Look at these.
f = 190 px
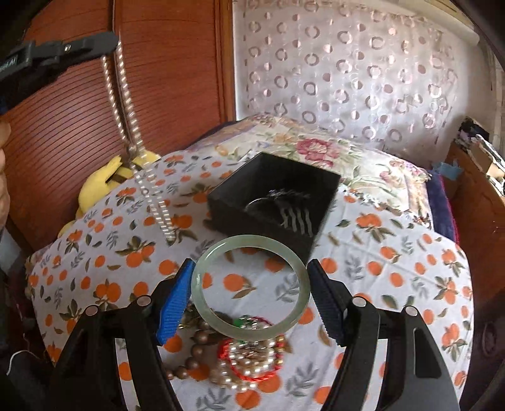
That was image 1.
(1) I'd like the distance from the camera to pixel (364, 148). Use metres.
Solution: 1.059m.
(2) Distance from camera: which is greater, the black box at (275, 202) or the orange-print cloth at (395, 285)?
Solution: The black box.
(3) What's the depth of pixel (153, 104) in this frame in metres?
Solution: 0.761m.
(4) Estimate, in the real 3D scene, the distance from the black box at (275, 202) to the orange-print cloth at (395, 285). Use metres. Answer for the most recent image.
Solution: 0.194m.
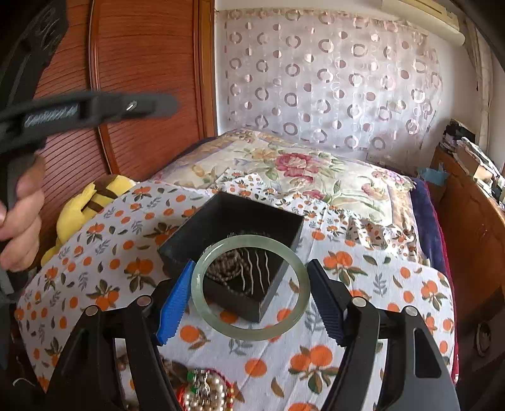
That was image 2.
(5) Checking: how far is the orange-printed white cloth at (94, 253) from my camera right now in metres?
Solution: 0.247m.
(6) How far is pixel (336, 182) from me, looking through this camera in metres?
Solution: 0.916m.
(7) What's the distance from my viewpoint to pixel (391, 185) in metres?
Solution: 0.908m.
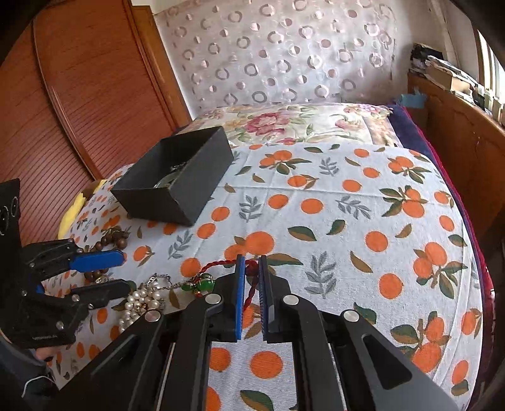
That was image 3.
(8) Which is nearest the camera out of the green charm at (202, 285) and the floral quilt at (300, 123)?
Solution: The green charm.
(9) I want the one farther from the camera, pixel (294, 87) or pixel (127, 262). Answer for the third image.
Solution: Pixel (294, 87).
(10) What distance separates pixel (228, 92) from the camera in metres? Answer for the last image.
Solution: 1.832m.
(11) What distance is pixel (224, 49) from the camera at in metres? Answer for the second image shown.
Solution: 1.570m.
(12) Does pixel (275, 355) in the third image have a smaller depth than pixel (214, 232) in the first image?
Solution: Yes.
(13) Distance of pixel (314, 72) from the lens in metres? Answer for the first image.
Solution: 1.478m.
